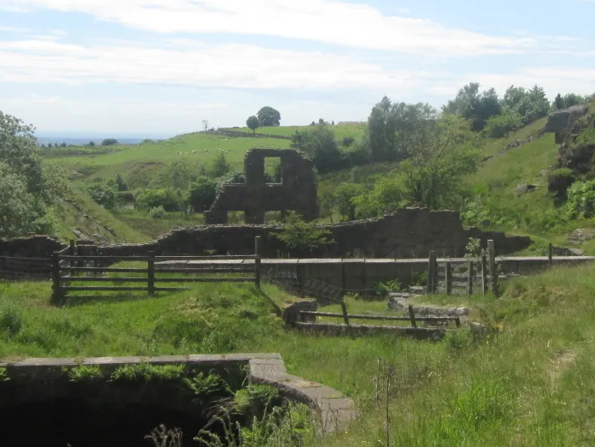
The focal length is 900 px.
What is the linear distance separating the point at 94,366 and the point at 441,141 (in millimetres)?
30908

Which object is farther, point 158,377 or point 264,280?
point 264,280

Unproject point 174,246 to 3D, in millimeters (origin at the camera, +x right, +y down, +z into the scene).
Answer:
(-4062, 765, 30947)

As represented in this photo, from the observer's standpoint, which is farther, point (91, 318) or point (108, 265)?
point (108, 265)

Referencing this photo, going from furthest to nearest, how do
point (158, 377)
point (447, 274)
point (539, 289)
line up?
point (447, 274), point (539, 289), point (158, 377)

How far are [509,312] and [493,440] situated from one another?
7.98 m

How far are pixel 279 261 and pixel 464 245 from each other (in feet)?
30.9

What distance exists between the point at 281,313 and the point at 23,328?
552 cm

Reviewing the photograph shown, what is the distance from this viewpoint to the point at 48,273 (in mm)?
27021

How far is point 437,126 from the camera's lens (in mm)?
55411

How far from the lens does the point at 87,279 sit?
22.7 meters

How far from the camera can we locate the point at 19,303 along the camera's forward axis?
1875cm

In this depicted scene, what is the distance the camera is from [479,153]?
4529 centimetres

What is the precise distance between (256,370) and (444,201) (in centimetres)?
2836

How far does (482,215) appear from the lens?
38.6 metres

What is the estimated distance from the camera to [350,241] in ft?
105

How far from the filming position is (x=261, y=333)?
1771 centimetres

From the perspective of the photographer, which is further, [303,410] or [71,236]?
[71,236]

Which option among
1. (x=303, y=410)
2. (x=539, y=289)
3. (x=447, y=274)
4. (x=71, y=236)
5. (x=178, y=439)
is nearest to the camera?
(x=178, y=439)

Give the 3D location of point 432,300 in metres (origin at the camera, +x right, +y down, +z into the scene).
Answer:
(3.06, 1.74, 20.09)

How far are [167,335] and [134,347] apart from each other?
1193 mm

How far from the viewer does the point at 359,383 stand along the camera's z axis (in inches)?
516

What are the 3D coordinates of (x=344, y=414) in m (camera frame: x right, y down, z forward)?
(0.52, 2.09, 9.89)
